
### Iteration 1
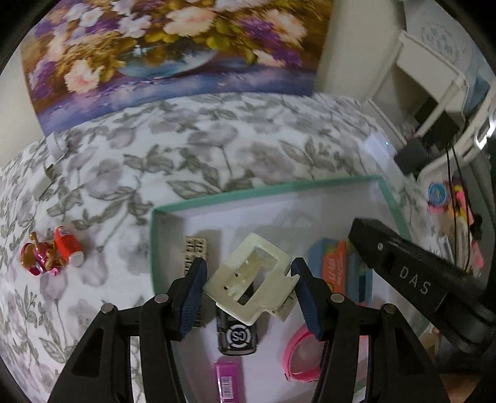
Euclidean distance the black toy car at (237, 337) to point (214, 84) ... 35.7 centimeters

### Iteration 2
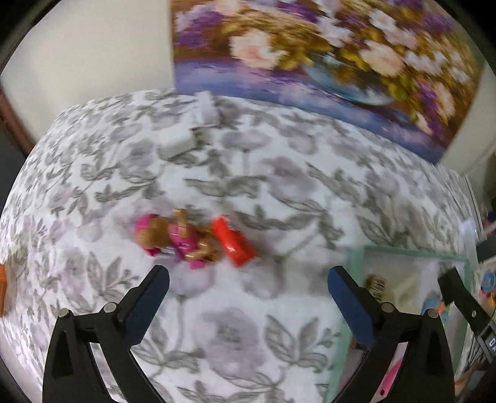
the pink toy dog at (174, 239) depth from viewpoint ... 16.0 centimeters
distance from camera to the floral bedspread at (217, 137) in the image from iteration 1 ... 24.0 centimeters
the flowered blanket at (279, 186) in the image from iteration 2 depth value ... 20.5 centimeters
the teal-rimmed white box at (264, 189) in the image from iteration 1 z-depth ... 18.1 centimeters
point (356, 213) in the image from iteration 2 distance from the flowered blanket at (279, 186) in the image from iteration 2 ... 10.2 centimeters
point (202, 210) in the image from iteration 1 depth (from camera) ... 18.1 centimeters
